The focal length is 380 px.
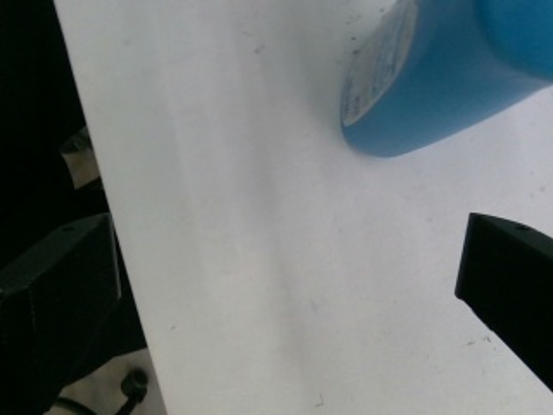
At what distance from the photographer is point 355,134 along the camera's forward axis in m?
0.224

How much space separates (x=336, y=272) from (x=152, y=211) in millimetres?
128

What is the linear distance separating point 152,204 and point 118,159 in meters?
0.038

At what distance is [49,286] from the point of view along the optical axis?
6.7 cm

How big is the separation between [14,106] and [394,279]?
1.260ft

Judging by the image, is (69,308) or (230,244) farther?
(230,244)

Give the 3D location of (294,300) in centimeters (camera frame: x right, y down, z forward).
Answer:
(1.2, 6.2, 25.2)

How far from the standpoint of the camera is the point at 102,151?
243 millimetres

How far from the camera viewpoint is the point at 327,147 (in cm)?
24.9

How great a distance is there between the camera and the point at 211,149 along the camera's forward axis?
0.246 metres

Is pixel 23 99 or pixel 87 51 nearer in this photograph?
pixel 87 51

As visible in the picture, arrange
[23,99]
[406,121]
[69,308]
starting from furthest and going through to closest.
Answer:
1. [23,99]
2. [406,121]
3. [69,308]

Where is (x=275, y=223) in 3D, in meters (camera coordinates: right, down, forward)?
(-0.001, 0.011, 0.250)

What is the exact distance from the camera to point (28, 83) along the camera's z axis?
0.357 meters

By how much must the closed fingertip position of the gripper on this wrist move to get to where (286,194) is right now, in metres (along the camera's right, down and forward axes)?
(0.004, -0.015, 0.137)

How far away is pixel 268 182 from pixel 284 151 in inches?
0.90

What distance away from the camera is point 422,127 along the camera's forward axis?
16.9cm

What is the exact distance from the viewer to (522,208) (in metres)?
0.256

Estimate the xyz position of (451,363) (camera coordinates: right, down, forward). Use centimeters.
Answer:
(11.7, 10.4, 25.7)

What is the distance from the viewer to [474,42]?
0.340 feet

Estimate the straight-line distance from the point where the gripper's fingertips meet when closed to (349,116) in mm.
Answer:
133

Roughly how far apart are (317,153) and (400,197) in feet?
0.204

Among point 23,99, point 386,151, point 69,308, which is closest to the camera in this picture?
point 69,308

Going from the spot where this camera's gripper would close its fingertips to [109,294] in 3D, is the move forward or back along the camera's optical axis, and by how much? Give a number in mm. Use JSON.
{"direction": "back", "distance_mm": 23}

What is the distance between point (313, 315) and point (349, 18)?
197mm

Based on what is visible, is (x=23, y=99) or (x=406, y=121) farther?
(x=23, y=99)

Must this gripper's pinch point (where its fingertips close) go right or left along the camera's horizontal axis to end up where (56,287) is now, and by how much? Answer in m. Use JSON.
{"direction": "left", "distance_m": 0.044}
